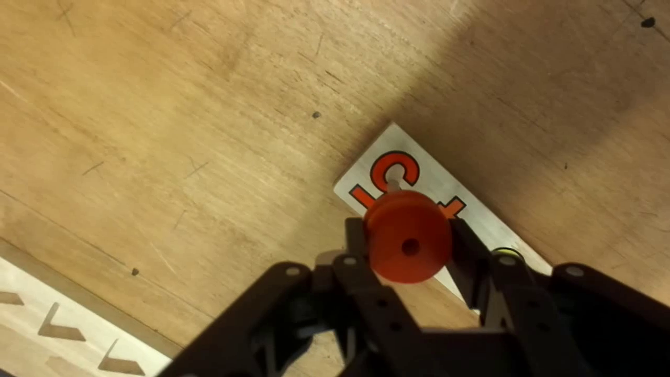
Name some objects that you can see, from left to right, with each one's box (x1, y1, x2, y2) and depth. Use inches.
white wooden puzzle board: [0, 258, 171, 377], 10.8 in
white wooden puzzle board: [334, 123, 552, 300], 8.9 in

